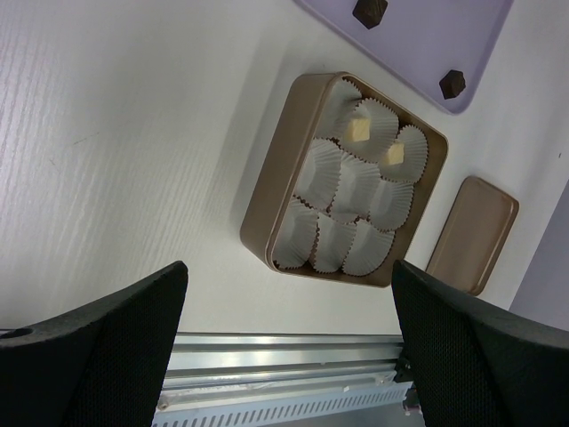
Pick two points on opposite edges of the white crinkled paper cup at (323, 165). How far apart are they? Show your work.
Real size: about 6.5 cm
Edge pixels: (309, 204), (332, 142)
Size in the image = sqrt((332 - 309)^2 + (204 - 142)^2) = 66 px
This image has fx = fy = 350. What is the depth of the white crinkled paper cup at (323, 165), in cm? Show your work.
Distance = focal length * real size / size in the image = 350 * 6.5 / 66 = 34.5 cm
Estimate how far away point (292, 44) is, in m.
0.32
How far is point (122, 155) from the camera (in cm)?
27.0
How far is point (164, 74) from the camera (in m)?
0.27
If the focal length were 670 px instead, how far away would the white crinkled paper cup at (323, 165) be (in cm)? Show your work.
Distance = focal length * real size / size in the image = 670 * 6.5 / 66 = 66.0 cm
